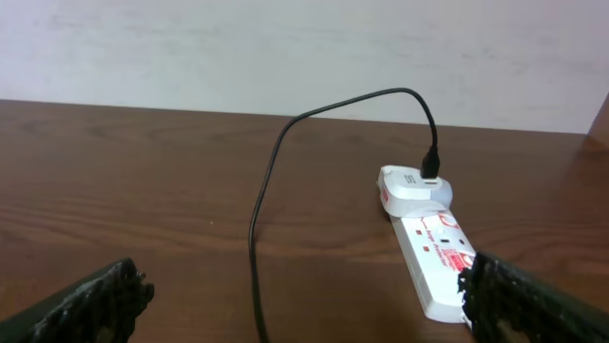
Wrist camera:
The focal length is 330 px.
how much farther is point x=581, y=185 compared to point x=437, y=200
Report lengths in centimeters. Point x=581, y=185 sits 12.6 cm further back.
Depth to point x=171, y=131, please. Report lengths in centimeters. Approximately 53.9 cm.
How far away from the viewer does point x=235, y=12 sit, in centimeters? I'd say 52.4 cm.
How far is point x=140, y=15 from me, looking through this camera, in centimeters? That's 52.2 cm.
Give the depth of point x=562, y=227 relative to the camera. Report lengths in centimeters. Depth: 38.2 cm.
